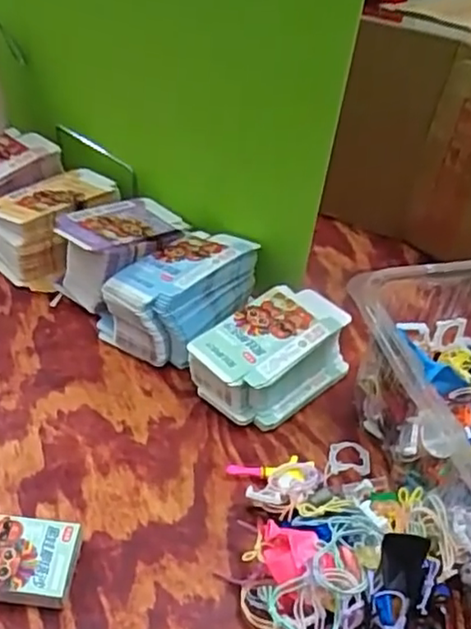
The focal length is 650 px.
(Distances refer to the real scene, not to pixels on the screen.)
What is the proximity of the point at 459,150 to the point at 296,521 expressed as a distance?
0.48 meters

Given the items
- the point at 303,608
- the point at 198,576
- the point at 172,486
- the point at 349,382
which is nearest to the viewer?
the point at 303,608

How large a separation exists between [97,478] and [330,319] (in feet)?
0.90

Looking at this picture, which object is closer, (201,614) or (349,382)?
(201,614)

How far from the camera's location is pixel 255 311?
0.66 metres

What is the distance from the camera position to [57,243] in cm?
76.1

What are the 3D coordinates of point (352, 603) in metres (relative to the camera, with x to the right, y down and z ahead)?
(0.086, 0.212, 0.450)

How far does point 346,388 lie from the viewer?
69.6cm

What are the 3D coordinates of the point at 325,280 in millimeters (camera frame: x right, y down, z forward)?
(112, -38, 834)

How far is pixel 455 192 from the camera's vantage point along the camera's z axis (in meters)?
0.83

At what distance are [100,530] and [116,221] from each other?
1.118 ft

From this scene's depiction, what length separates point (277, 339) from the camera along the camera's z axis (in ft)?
2.10

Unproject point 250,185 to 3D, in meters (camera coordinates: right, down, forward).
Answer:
(0.018, -0.159, 0.874)

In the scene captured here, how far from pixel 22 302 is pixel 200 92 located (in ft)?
0.99

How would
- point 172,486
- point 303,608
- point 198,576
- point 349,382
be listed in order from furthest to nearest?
point 349,382, point 172,486, point 198,576, point 303,608

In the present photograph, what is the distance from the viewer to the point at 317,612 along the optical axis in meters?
0.46

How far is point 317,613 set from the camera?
1.513 ft

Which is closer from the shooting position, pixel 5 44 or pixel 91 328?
pixel 91 328

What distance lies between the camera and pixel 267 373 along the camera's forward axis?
613 millimetres

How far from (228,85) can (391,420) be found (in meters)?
0.38

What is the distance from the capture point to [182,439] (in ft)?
2.03

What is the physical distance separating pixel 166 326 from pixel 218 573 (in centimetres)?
25.7
